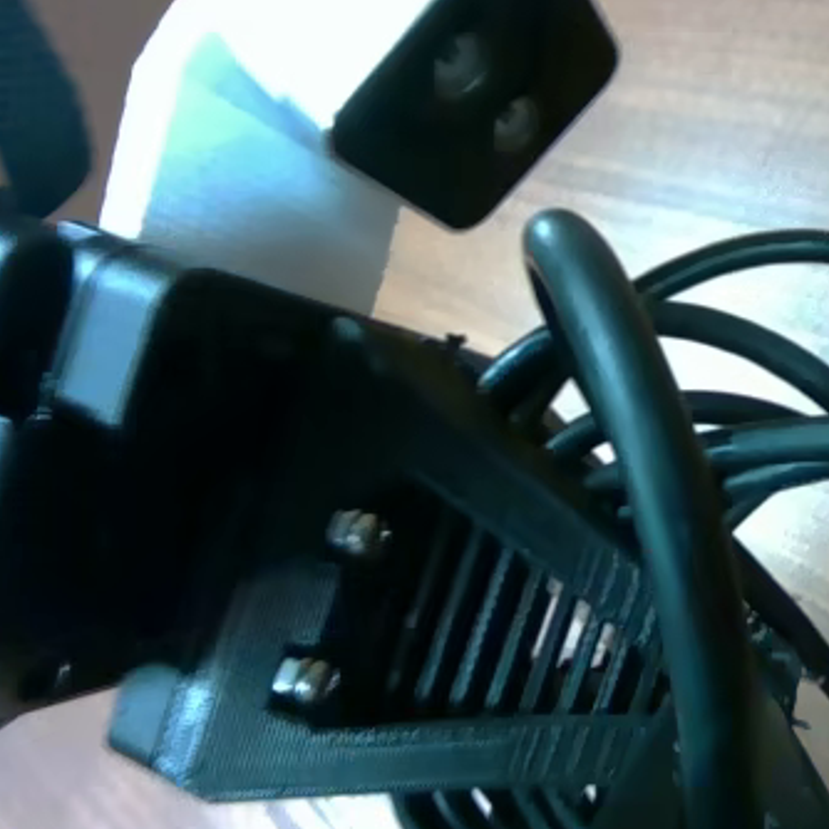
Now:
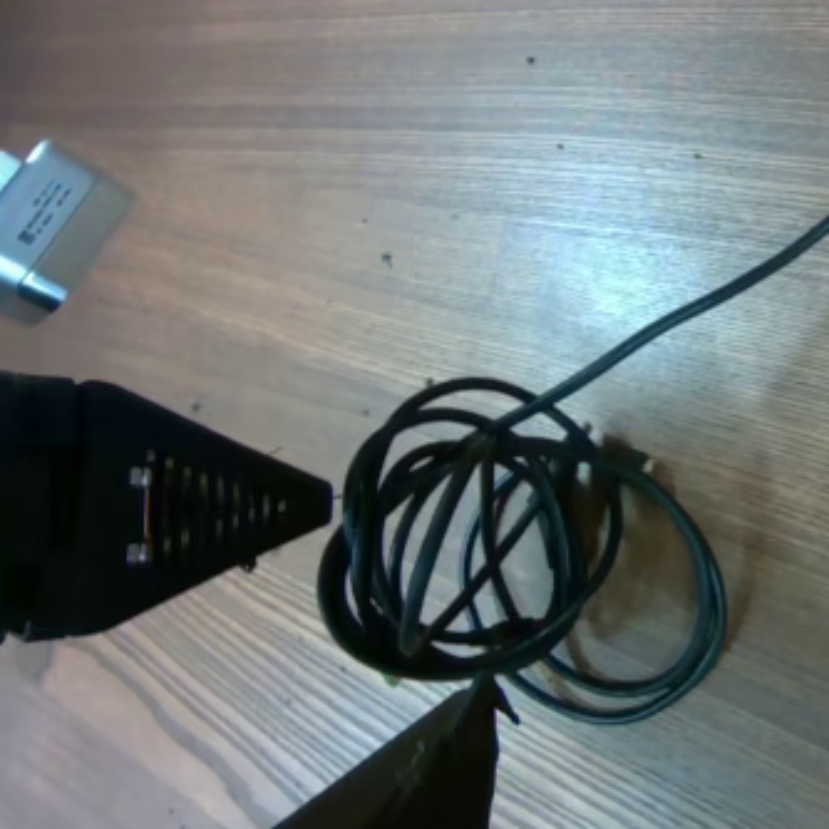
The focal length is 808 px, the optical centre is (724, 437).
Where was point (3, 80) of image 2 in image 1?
hidden
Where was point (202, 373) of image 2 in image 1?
hidden
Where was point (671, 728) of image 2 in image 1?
out of view
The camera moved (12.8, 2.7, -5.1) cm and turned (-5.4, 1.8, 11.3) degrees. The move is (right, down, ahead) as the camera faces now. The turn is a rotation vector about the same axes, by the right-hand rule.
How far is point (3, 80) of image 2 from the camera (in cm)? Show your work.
Same point in image 1: hidden, so can't triangulate
Estimated depth ≈ 63.5 cm
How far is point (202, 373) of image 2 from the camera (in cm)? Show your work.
Same point in image 1: hidden, so can't triangulate
Estimated depth ≈ 49.7 cm
